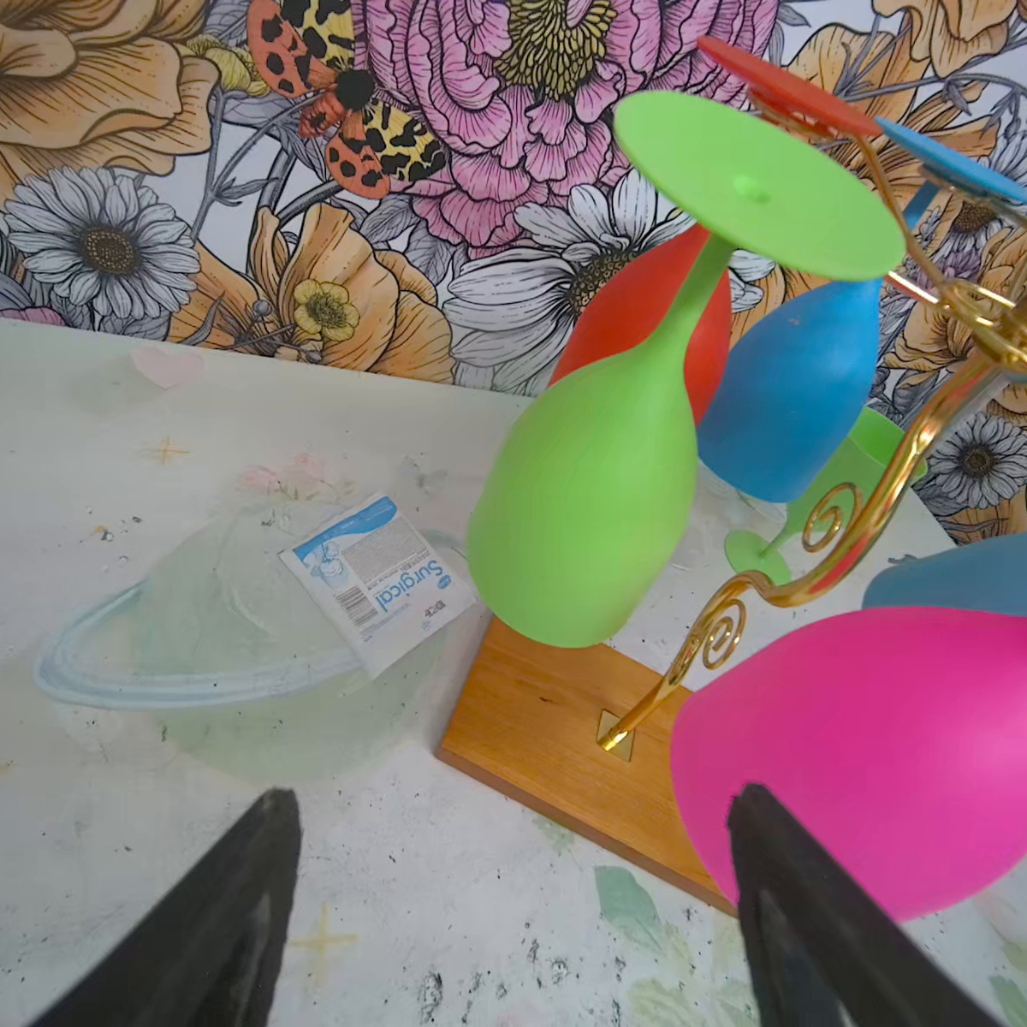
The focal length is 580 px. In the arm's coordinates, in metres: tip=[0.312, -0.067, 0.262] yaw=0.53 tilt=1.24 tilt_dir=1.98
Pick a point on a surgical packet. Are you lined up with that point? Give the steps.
Surgical packet: at (378, 578)
Going straight down, the gripper lands at: (335, 984)
Offset right in the image ≈ -0.016 m (as if seen from straight overhead; perspective puts the point's pixel right of the landing spot)
Offset up in the image ≈ 0.217 m
Image right, in the arm's axes = (cos(yaw), sin(yaw)) = (cos(0.53), sin(0.53)) = (0.863, 0.506)
Image up, in the arm's axes = (-sin(yaw), cos(yaw)) = (-0.506, 0.863)
Move = offset right · image right + offset up · image up = -0.016 · (0.863, 0.506) + 0.217 · (-0.506, 0.863) = (-0.124, 0.179) m
New position = tip + move = (0.312, -0.067) + (-0.124, 0.179) = (0.188, 0.112) m
Length of the move = √((-0.124)² + 0.179²) = 0.218 m
Lined up (within 0.02 m)? 0.218 ≥ 0.02, so no
